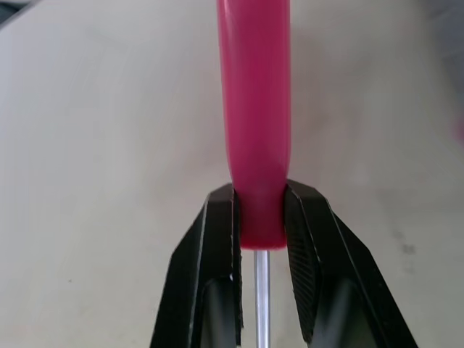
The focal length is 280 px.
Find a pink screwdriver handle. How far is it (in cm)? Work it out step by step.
Position in the image: (254, 109)
Endpoints: (225, 125), (290, 124)
Span in pixels = sqrt((290 - 225)^2 + (125 - 124)^2) = 65 px
Physical span: about 1.9 cm
Depth = focal length * physical span / span in pixels = 280 * 1.9 / 65 = 8.2 cm
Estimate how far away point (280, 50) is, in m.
0.077
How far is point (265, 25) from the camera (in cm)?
7.4
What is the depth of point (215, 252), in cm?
6.3
